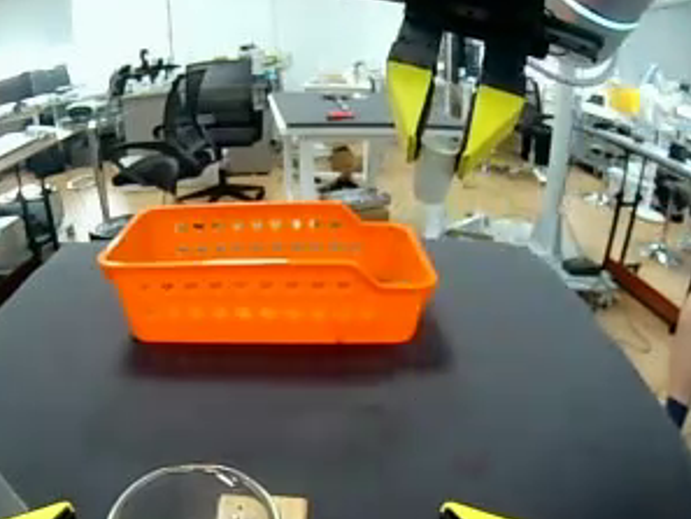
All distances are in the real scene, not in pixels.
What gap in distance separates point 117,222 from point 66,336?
1.654 m

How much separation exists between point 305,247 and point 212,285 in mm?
158

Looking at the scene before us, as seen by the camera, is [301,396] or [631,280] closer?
[301,396]

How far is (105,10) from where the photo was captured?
4444 mm

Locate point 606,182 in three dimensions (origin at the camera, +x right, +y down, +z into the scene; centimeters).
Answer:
(253.6, -80.5, 427.9)

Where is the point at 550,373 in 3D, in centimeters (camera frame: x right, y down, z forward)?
(19.3, 9.7, 42.2)

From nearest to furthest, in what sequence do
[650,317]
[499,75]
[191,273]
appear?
1. [499,75]
2. [191,273]
3. [650,317]

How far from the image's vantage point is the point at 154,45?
4.666 meters

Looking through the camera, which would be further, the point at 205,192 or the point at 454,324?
the point at 205,192

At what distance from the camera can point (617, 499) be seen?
0.288 meters

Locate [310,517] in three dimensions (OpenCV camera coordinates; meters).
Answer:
(-0.017, 0.156, 0.271)

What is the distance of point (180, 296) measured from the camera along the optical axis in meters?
0.402

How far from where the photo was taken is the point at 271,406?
14.30 inches

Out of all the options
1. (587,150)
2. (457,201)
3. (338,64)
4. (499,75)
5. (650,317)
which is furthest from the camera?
(338,64)

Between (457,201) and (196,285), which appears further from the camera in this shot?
(457,201)

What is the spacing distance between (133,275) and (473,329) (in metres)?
0.325

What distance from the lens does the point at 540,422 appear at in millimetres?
361

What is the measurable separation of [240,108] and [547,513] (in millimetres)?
3091

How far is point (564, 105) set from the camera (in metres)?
2.163

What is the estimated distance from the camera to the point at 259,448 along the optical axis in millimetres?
323

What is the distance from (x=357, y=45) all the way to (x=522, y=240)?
318.0cm

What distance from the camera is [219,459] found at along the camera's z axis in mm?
310

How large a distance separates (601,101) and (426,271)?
534.1 centimetres
